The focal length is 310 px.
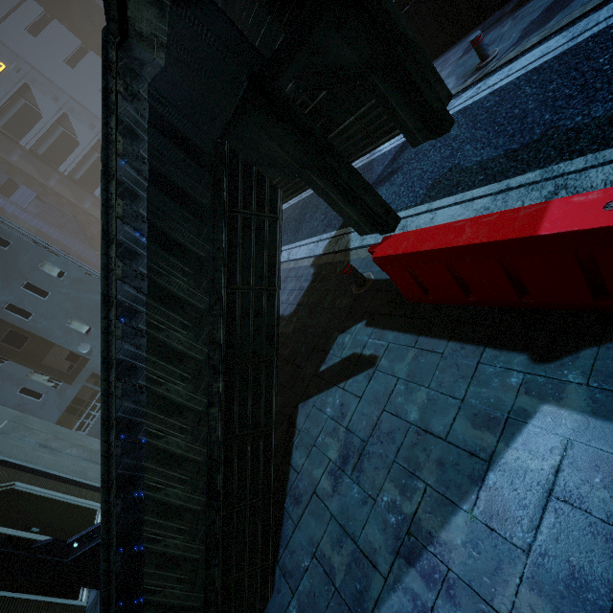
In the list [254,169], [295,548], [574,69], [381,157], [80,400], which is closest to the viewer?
[254,169]

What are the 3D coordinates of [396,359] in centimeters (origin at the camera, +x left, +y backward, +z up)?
(-113, -388, -67)

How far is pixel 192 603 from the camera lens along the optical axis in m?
3.03

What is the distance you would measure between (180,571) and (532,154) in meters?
6.37

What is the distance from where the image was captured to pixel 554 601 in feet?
6.06

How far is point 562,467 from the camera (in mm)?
2146

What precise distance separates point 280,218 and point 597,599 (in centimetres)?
350

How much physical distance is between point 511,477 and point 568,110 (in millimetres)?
4701

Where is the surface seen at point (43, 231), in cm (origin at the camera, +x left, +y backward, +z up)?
(3997, -4659, 1143)

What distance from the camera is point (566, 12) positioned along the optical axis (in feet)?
17.9

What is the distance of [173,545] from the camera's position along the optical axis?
9.59 feet

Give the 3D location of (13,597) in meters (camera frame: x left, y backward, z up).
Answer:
(5.84, -6.11, -5.80)

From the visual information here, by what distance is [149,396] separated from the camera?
273 centimetres

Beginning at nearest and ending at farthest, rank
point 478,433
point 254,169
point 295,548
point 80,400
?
point 478,433 < point 254,169 < point 295,548 < point 80,400

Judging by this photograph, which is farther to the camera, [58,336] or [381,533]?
[58,336]

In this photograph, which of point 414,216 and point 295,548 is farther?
point 414,216

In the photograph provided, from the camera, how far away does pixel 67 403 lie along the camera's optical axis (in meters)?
19.4

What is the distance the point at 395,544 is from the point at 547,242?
2.79 m

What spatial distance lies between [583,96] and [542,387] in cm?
411

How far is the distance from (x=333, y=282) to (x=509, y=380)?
13.2 feet

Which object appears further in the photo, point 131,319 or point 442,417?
point 442,417

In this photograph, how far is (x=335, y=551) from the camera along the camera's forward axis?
307 centimetres

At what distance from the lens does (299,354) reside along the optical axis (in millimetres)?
5781
